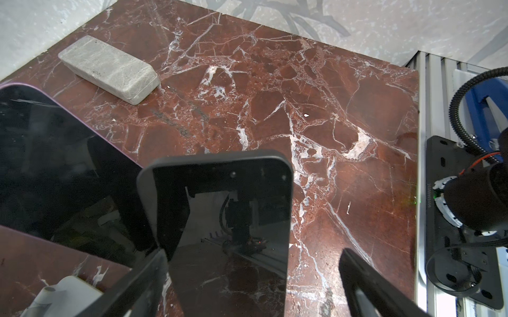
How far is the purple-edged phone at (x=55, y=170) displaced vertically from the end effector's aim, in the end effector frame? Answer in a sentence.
Viewed through the wrist-mounted camera, the purple-edged phone at (x=55, y=170) is displaced vertically from the gripper's boresight by 2.8 centimeters up.

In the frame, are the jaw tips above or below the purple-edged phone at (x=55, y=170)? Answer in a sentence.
The jaw tips appear below the purple-edged phone at (x=55, y=170) in the frame.

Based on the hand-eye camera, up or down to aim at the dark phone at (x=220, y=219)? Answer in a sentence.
In this camera frame, the fingers aim at the dark phone at (x=220, y=219) once they move up.

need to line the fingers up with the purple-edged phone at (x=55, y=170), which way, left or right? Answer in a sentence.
Measured against the claw, the purple-edged phone at (x=55, y=170) lies left.

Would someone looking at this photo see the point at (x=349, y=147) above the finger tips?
Yes.

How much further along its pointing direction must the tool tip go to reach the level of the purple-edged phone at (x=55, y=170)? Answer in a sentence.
The approach depth from the fingertips to the purple-edged phone at (x=55, y=170) is about 3.9 centimeters.

